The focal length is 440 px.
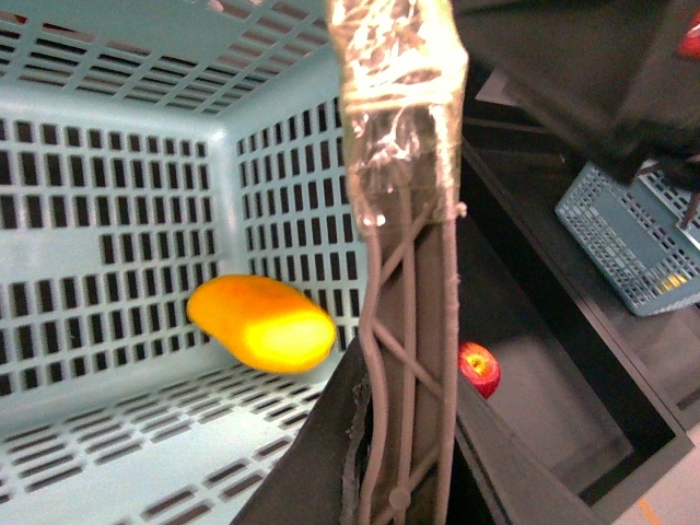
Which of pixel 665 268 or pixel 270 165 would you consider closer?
pixel 270 165

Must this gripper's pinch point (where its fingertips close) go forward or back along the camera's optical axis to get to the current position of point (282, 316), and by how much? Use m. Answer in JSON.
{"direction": "forward", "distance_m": 0.191}

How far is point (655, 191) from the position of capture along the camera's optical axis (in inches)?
35.76

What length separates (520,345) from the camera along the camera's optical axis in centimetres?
71.8

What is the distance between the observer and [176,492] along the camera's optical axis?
0.664 ft

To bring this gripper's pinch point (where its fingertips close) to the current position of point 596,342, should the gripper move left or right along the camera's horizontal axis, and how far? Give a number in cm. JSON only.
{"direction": "right", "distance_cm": 39.9}

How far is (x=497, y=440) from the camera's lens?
0.220 feet

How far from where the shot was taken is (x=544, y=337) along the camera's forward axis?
75.2 centimetres

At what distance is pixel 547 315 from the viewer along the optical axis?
0.78m

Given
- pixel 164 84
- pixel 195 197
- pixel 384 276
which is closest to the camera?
pixel 384 276

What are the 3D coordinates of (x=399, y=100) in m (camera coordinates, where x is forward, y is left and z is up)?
(0.073, -0.008, 0.028)

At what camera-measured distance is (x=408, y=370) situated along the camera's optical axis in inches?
2.65

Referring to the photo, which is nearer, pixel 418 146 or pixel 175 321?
pixel 418 146

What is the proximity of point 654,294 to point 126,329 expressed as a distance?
1.00m

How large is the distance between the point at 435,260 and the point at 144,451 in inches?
9.08

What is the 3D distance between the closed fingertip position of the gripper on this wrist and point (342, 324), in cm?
20.8

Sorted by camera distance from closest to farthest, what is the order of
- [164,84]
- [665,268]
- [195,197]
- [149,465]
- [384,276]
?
[384,276] → [149,465] → [164,84] → [195,197] → [665,268]

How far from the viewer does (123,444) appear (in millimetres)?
243

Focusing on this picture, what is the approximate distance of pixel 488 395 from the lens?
60.6 centimetres

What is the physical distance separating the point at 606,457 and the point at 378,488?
724mm

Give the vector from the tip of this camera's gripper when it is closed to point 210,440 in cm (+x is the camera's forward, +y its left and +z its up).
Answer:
(14.2, 8.8, -7.8)

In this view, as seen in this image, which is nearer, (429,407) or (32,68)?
(429,407)

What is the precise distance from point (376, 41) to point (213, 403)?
262 millimetres

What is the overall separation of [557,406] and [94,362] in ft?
2.08

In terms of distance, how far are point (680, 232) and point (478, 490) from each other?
3.416 ft

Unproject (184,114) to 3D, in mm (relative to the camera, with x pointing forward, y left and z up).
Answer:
(334, 127, 118)

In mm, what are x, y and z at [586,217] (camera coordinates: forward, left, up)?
(1033, -564, 122)
